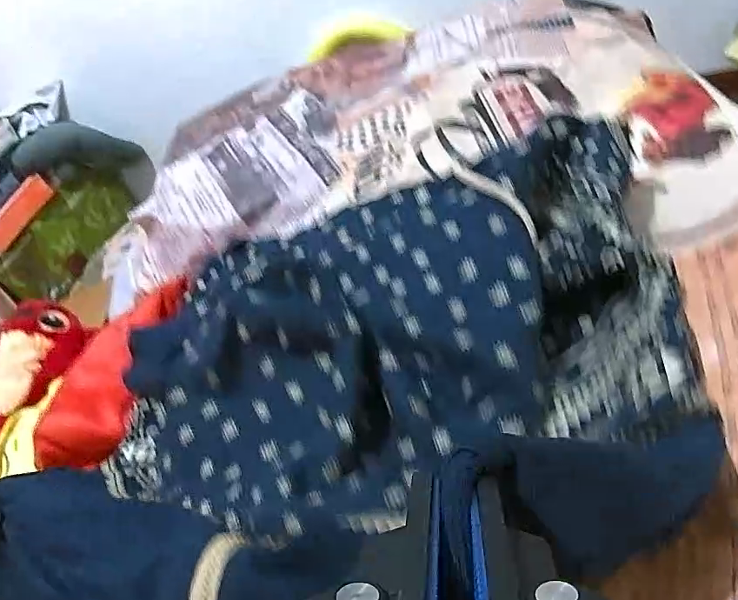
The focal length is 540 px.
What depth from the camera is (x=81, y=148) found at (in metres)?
1.563

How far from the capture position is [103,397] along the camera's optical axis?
499 millimetres

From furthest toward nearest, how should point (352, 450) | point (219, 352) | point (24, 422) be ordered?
point (24, 422), point (219, 352), point (352, 450)

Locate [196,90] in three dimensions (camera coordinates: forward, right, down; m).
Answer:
(1.585, -0.572, -0.683)

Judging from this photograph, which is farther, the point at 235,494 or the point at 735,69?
the point at 735,69

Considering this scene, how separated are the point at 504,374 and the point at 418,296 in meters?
0.079

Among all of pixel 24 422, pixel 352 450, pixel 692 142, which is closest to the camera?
pixel 352 450

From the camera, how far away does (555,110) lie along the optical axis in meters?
0.506

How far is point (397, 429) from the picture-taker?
0.281 metres

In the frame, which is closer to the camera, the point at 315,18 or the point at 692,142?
the point at 692,142

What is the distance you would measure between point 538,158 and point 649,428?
19.8cm

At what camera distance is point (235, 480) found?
0.300 metres

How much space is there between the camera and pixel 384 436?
0.925ft

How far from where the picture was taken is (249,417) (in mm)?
316

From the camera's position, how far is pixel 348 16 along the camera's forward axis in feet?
4.458

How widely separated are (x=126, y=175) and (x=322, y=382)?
184.8cm

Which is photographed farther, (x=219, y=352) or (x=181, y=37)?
(x=181, y=37)

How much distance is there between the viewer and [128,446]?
0.411 m

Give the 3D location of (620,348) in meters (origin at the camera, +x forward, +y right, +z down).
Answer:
(0.254, 0.129, 0.023)

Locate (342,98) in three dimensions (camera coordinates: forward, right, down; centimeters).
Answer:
(74.3, -4.5, -29.3)

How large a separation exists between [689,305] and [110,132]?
6.376ft

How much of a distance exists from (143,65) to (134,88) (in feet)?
0.310

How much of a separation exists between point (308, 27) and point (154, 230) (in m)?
0.986
